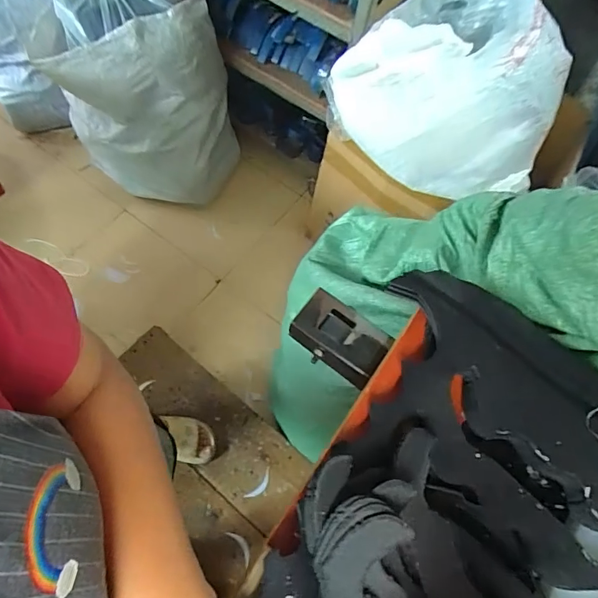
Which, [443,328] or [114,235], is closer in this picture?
[443,328]

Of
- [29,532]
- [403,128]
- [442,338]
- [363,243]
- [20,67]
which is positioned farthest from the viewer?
[20,67]

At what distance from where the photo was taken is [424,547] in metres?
0.371

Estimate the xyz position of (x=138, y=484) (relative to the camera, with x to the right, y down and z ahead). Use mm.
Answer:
(-115, 133, 313)

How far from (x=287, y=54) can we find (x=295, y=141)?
32.1 centimetres

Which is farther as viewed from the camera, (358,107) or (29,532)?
(358,107)

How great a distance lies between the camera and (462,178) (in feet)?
3.717

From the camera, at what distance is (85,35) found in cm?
119.0

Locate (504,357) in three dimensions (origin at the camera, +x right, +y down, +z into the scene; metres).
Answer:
(0.207, 0.059, 0.463)

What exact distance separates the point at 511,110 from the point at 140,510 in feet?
3.608

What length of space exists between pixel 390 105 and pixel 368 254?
385 millimetres

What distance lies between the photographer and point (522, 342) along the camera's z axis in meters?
0.488

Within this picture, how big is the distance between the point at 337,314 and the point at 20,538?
1.347 feet

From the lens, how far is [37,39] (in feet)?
4.235

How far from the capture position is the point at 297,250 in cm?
164.9

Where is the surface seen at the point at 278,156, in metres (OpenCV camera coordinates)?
(-0.081, -0.544, 1.712)

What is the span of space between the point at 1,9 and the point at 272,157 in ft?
3.037

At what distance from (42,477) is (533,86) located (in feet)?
3.925

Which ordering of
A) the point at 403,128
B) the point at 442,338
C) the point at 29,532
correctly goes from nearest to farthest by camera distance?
1. the point at 29,532
2. the point at 442,338
3. the point at 403,128

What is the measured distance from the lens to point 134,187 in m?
1.610

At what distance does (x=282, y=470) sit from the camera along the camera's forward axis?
1.272 meters

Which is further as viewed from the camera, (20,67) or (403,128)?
(20,67)

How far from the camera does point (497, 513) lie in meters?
0.424
